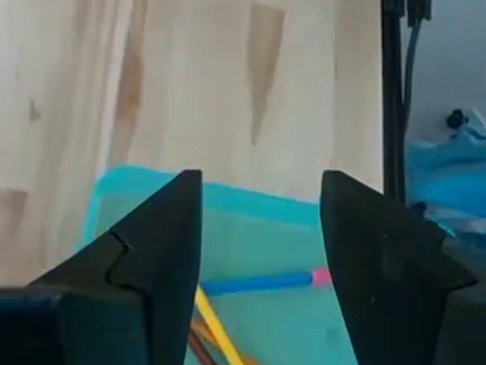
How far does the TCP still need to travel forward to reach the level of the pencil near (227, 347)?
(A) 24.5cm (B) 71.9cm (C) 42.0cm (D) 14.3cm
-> D
